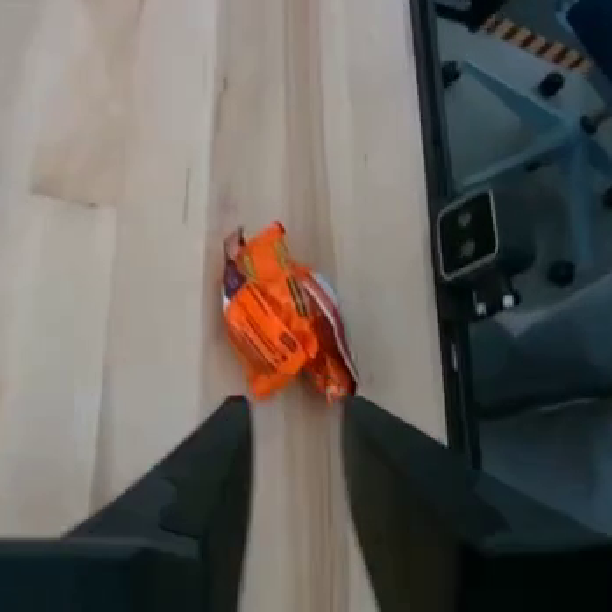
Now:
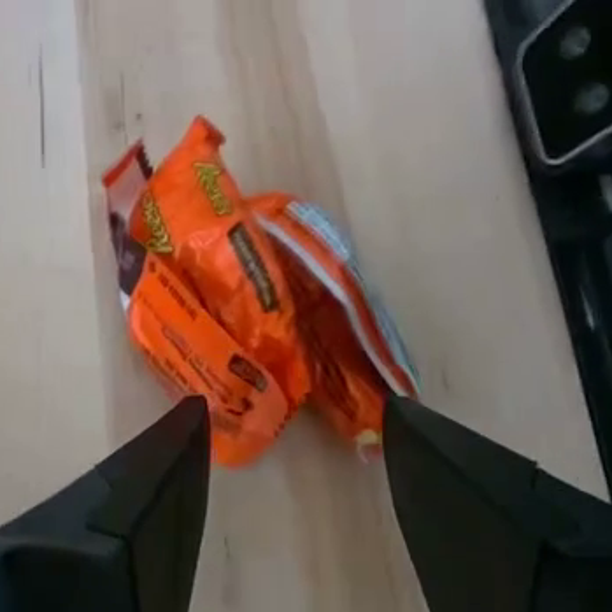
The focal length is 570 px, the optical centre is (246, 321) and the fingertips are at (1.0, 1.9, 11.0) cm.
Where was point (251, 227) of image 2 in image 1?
[296, 279]
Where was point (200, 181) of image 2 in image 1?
[274, 251]
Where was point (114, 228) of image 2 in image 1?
[228, 265]
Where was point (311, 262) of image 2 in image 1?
[320, 302]
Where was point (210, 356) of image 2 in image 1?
[270, 332]
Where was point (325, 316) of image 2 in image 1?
[321, 329]
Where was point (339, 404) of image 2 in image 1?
[320, 371]
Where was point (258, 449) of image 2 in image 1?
[279, 387]
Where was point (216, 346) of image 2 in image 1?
[274, 327]
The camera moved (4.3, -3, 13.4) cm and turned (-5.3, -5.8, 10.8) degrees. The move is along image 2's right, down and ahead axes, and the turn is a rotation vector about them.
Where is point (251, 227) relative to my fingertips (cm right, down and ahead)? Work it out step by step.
Match in image 1: (296, 279)
Lens distortion: small
With the camera's turn undone = (296, 279) rotated by (5.3, 5.8, -10.8) degrees = (341, 210)
Shift in x = 341 - 251 = 90 px
Pixels from centre = 341 - 246 = 95 px
Depth = (focal length · move right - pixels from centre · move ahead) / shift = (570 · 4.3 - 95 · 13.4) / 90 = (2451 - 1273) / 90 = 1178 / 90 = 13.1 cm
Right of the camera = (x - centre x) · depth / focal length = (251 - 246) · 13.1 / 570 = 0.1 cm
Down from the camera = (y - centre y) · depth / focal length = (227 - 321) · 13.1 / 570 = -2.2 cm
Offset = (right, down, depth) - fingertips = (0.1, -2.2, 13.1) - (1.0, 1.9, 11.0) = (-0.9, -4.1, 2.1) cm
Between the fingers? no
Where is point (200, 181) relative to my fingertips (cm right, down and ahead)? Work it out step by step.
Match in image 1: (274, 251)
Lens distortion: small
With the camera's turn undone = (274, 251) rotated by (5.3, 5.8, -10.8) degrees = (314, 186)
Shift in x = 314 - 200 = 114 px
Pixels from centre = 314 - 246 = 68 px
Depth = (focal length · move right - pixels from centre · move ahead) / shift = (570 · 4.3 - 68 · 13.4) / 114 = (2451 - 911.2) / 114 = 1539.8 / 114 = 13.5 cm
Right of the camera = (x - centre x) · depth / focal length = (200 - 246) · 13.5 / 570 = -1.1 cm
Down from the camera = (y - centre y) · depth / focal length = (181 - 321) · 13.5 / 570 = -3.3 cm
Offset = (right, down, depth) - fingertips = (-1.1, -3.3, 13.5) - (1.0, 1.9, 11.0) = (-2.1, -5.2, 2.5) cm
Between the fingers? no
